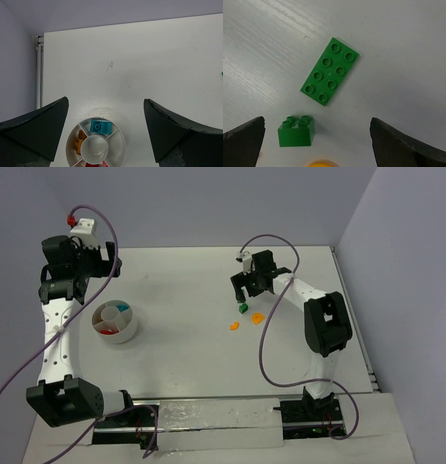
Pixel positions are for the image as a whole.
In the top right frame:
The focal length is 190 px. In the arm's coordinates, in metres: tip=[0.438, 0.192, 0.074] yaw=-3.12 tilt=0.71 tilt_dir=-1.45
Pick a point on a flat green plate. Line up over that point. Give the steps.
Flat green plate: pixel (330, 72)
Going straight down, the gripper lands at: (322, 107)
Gap right in the picture ≈ 0.008 m
Gap up in the picture ≈ 0.037 m
Picture right, in the arm's axes = (cos(yaw), sin(yaw)) = (cos(-3.12), sin(-3.12)) = (-1.000, -0.022)
Picture up, in the arm's axes = (-sin(yaw), cos(yaw)) = (0.022, -1.000)
Move = gap right × picture right + gap up × picture up = 0.008 × (-1.000, -0.022) + 0.037 × (0.022, -1.000) = (-0.007, -0.037) m
Target = tip + move = (0.438, 0.192) + (-0.007, -0.037) = (0.431, 0.155) m
Distance to move = √((-0.007)² + (-0.037)²) = 0.038 m
Already lined up (within 0.02 m)? 0.038 ≥ 0.02, so no
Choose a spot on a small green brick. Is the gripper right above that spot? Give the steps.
Small green brick: pixel (296, 131)
Going straight down, the gripper lands at: (322, 107)
Gap right in the picture ≈ -0.023 m
Gap up in the picture ≈ -0.018 m
Picture right, in the arm's axes = (cos(yaw), sin(yaw)) = (cos(-3.12), sin(-3.12)) = (-1.000, -0.022)
Picture up, in the arm's axes = (-sin(yaw), cos(yaw)) = (0.022, -1.000)
Move = gap right × picture right + gap up × picture up = -0.023 × (-1.000, -0.022) + (-0.018) × (0.022, -1.000) = (0.023, 0.019) m
Target = tip + move = (0.438, 0.192) + (0.023, 0.019) = (0.461, 0.211) m
Distance to move = √(0.023² + 0.019²) = 0.030 m
Lined up (within 0.02 m)? 0.030 ≥ 0.02, so no
